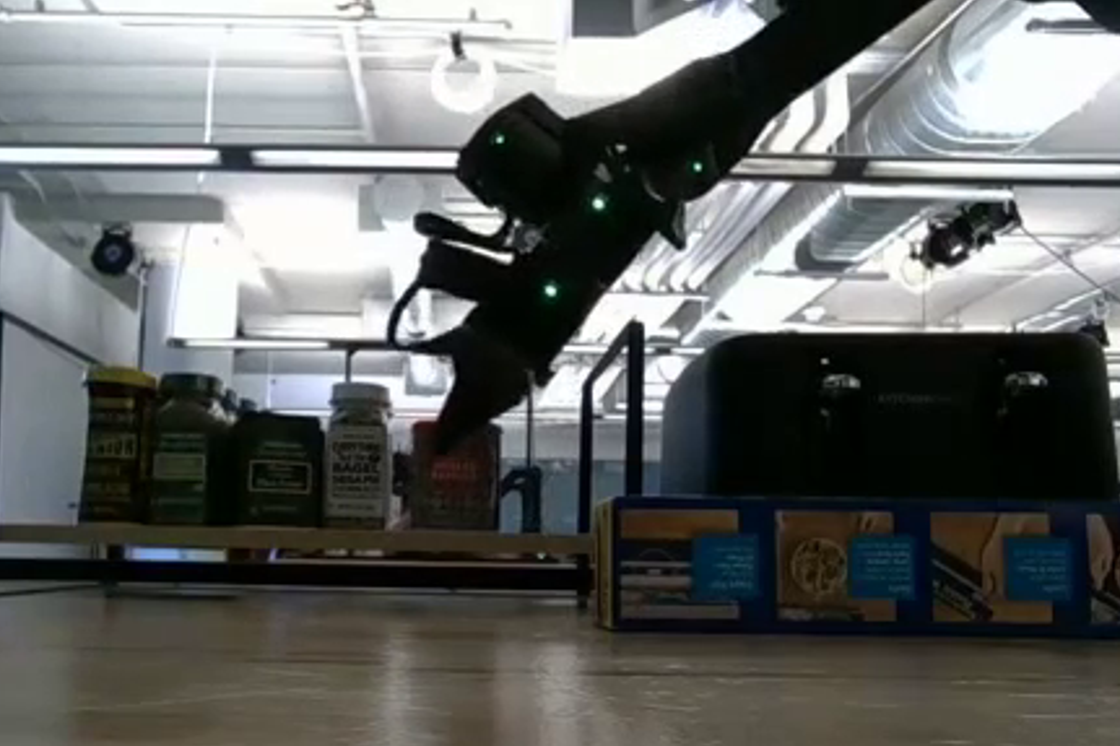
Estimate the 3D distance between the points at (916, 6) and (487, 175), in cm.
26.5
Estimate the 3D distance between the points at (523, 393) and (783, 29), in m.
0.260
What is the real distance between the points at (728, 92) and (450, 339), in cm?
21.5
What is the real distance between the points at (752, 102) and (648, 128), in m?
0.060
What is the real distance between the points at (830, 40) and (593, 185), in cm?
15.1
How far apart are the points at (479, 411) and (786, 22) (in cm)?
29.2
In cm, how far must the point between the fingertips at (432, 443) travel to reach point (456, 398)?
4.2
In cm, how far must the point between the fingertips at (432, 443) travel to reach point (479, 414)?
4.7
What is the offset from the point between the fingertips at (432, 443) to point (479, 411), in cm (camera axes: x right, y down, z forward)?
3.2, -2.0, -2.9
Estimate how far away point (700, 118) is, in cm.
49.3
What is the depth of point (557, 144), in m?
0.540
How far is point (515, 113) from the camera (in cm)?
55.4
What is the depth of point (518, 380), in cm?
48.1
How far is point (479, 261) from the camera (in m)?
0.532
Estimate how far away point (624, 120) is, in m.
0.499
